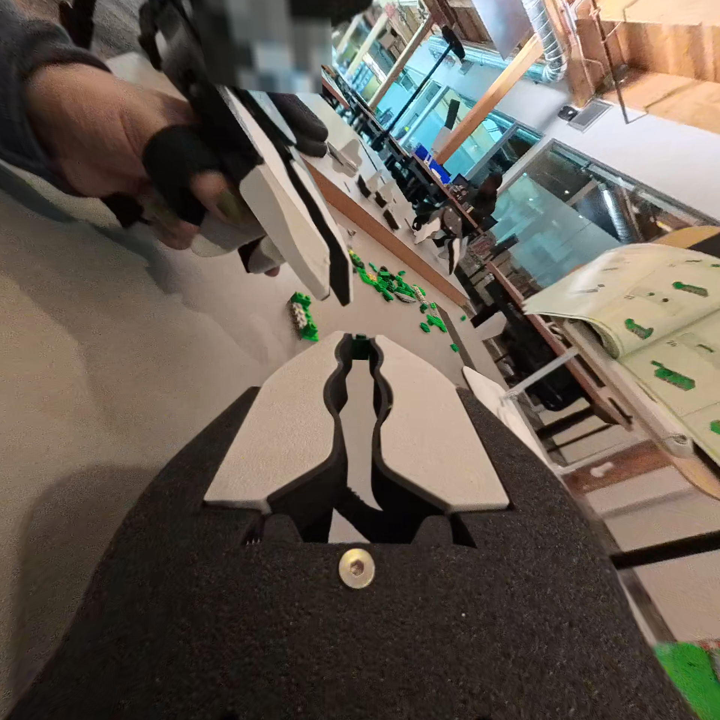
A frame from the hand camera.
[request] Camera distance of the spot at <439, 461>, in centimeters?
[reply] around 7.2 cm
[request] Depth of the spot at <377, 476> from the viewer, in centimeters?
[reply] around 7.2 cm
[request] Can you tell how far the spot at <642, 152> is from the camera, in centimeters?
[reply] around 373.7 cm
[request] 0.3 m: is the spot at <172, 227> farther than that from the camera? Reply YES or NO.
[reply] NO
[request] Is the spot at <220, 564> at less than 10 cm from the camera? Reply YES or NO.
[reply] YES
